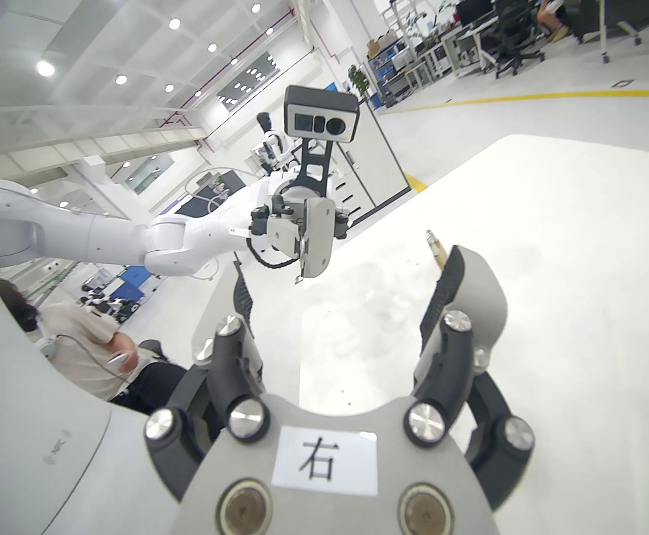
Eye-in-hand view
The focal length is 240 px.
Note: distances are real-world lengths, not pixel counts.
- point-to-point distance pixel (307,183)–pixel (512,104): 3.13 m
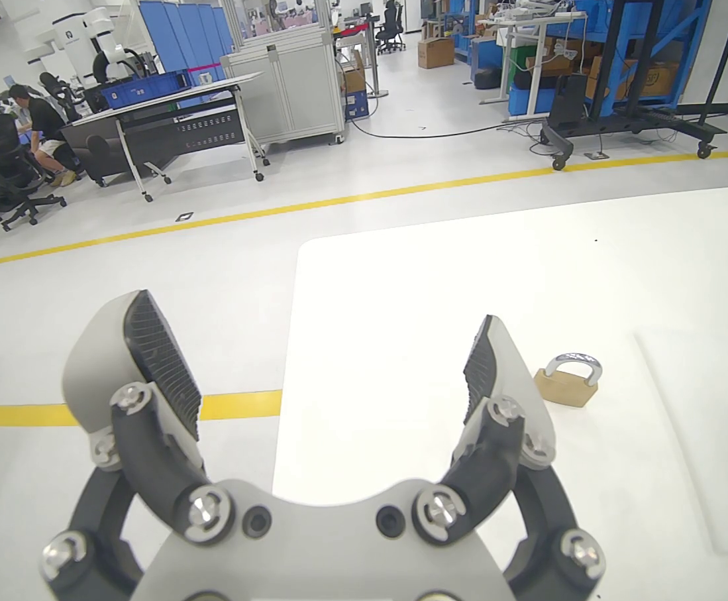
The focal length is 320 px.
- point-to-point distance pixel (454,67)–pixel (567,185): 3.82 m
